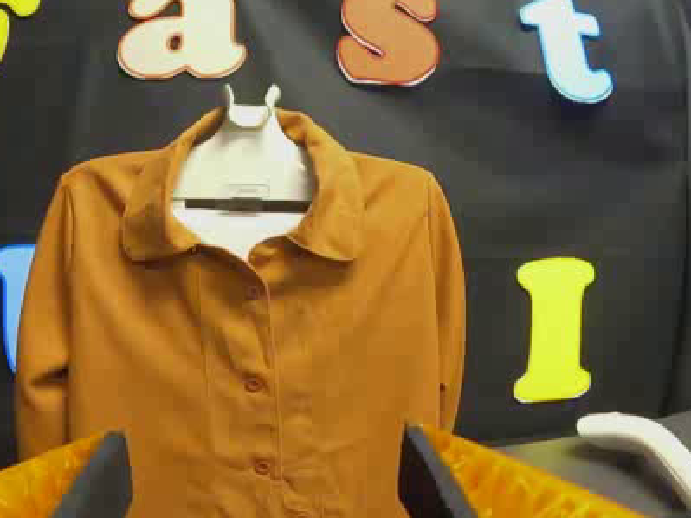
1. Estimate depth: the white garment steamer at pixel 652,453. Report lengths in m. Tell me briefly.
Measured from the camera, the white garment steamer at pixel 652,453 is 0.498 m away.
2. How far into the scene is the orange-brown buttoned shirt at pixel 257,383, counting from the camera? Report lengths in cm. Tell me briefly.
The range from the camera to the orange-brown buttoned shirt at pixel 257,383 is 50.6 cm.
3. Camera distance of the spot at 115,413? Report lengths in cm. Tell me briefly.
The spot at 115,413 has a depth from the camera of 48.1 cm.
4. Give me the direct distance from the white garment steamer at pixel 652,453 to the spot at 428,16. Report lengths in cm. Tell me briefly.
The white garment steamer at pixel 652,453 and the spot at 428,16 are 91.2 cm apart.
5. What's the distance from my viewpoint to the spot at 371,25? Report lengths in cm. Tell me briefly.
Seen from the camera, the spot at 371,25 lies at a depth of 96.8 cm.
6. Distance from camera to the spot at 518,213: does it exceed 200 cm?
no
